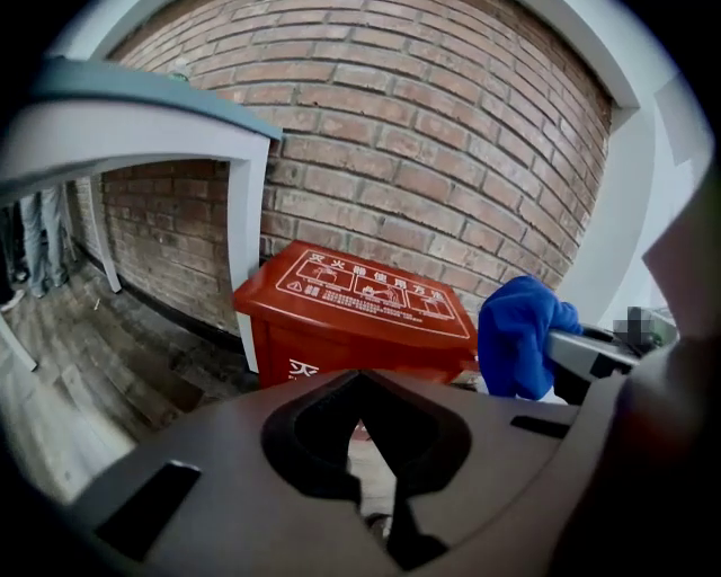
**Which lies at the greater depth: the surface at <314, 312> or the surface at <427, 214>?**
surface at <427, 214>

**The surface at <303, 209> vs the box at <354, 311>, which is nearer the lens?**
box at <354, 311>

**What's the z-distance of the surface at <237, 165> from the camera, in millimetres? Roughly is fine.**
225

**What's the camera depth reading for the surface at <257, 326>, in millimetres? Roughly is fine.**
202

**please estimate depth for the surface at <409, 360>
Give it in millimetres. Roughly is fine.**
205

